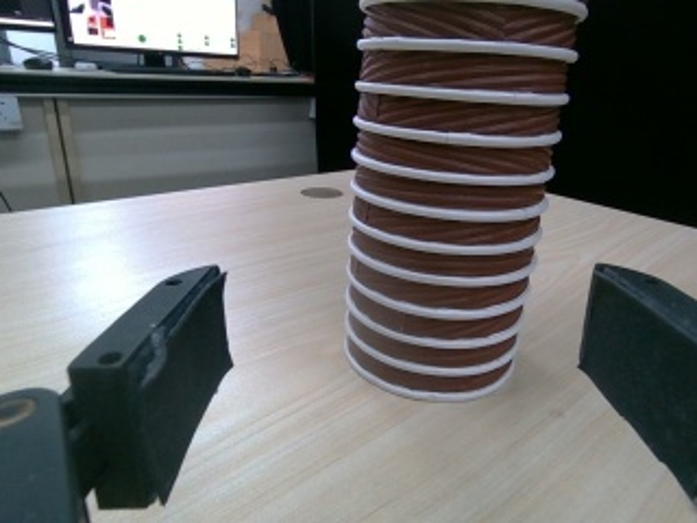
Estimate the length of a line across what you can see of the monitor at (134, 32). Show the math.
Actual size ≈ 60.1 cm
Edges: (62, 32), (236, 32)
Size in the image = 236 - 62 = 174 px
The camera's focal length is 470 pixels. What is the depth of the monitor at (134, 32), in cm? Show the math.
Distance from the camera = focal length * actual size / size in the image = 470 * 60.1 / 174 = 162.3 cm
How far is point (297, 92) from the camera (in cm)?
180.2
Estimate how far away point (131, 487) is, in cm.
7.0
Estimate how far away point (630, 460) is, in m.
0.181
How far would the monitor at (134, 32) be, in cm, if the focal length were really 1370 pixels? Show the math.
Distance from the camera = focal length * actual size / size in the image = 1370 * 60.1 / 174 = 473.2 cm
